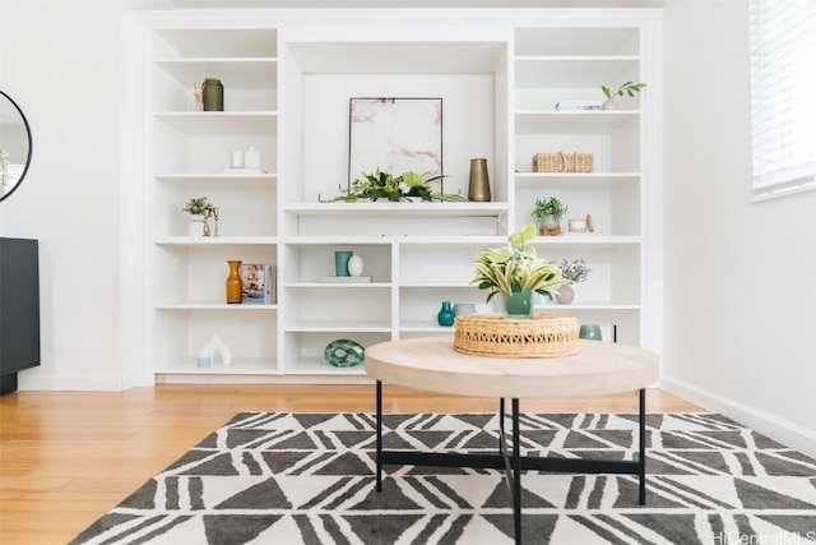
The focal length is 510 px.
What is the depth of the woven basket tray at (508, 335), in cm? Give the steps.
Edge pixels: (453, 335), (579, 335)
Physical span: about 33.5 cm
Apparent span = 579 - 453 = 126 px
Distance from the camera = focal length * physical span / apparent span = 510 * 33.5 / 126 = 135.6 cm
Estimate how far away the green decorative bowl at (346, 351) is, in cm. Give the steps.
Edge pixels: (323, 353), (364, 353)
Physical span: about 25.7 cm
Apparent span = 364 - 323 = 41 px
Distance from the camera = focal length * physical span / apparent span = 510 * 25.7 / 41 = 319.7 cm
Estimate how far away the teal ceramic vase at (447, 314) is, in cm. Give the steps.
Edge pixels: (446, 300), (446, 327)
Physical span: about 17.1 cm
Apparent span = 327 - 300 = 27 px
Distance from the camera = focal length * physical span / apparent span = 510 * 17.1 / 27 = 323.0 cm
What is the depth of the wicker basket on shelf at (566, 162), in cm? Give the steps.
Edge pixels: (532, 162), (594, 162)
Physical span: about 39.4 cm
Apparent span = 594 - 532 = 62 px
Distance from the camera = focal length * physical span / apparent span = 510 * 39.4 / 62 = 324.1 cm
